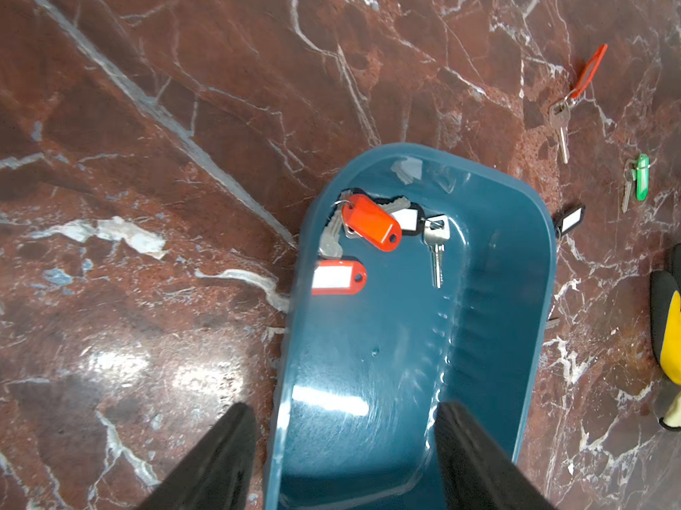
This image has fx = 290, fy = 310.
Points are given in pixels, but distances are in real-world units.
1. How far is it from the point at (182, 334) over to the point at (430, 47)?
about 24.1 cm
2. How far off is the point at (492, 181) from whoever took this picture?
about 15.9 cm
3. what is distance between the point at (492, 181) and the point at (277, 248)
about 13.0 cm
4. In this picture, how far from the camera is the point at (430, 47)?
about 20.7 cm
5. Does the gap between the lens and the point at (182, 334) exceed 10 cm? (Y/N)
Y
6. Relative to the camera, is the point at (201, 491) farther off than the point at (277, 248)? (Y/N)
N
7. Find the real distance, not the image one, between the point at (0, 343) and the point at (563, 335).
about 43.2 cm
